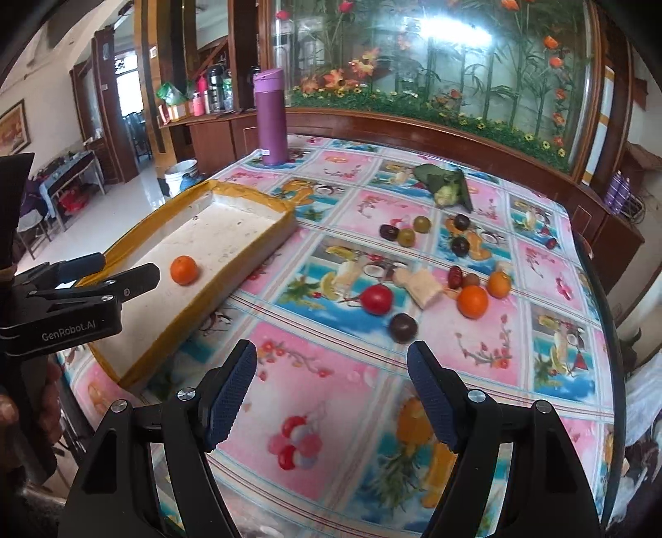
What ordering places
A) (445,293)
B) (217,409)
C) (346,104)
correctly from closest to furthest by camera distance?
(217,409)
(445,293)
(346,104)

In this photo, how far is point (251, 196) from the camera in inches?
13.70

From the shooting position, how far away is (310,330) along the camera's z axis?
235mm

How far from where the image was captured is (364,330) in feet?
0.769

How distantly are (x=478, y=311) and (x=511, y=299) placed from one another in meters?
0.080

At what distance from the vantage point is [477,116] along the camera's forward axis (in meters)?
0.911

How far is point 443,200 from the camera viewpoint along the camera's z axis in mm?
377

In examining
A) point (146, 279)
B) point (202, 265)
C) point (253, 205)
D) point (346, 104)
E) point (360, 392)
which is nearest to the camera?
point (146, 279)

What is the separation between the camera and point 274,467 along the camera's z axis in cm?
14.6

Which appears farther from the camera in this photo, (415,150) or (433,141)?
(415,150)

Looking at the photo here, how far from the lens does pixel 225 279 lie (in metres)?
0.239

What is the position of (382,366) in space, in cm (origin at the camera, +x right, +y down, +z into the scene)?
(4.7, 7.9, 20.8)

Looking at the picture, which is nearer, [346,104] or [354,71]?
[354,71]

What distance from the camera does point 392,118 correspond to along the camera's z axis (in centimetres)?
104.9

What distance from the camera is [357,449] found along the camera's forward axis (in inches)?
6.23

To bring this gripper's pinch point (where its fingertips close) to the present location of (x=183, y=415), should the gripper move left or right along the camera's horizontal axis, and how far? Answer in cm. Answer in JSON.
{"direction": "left", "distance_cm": 4.6}

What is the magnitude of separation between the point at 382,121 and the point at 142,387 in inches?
52.81

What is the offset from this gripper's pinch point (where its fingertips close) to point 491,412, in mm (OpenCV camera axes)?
(51, 7, -69)

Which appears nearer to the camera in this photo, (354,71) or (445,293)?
(445,293)

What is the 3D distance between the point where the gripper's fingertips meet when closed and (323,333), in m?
0.105

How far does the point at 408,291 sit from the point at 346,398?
134 millimetres

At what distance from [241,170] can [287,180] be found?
0.132 m

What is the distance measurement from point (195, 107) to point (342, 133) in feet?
3.683

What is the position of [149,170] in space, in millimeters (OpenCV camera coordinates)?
(-2577, -1515, 2745)

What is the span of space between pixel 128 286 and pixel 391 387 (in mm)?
209

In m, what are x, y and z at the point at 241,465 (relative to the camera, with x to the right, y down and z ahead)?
(-0.066, 0.142, 0.144)

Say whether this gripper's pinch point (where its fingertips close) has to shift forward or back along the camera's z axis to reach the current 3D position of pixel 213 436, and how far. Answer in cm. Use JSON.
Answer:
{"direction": "back", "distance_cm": 6.8}
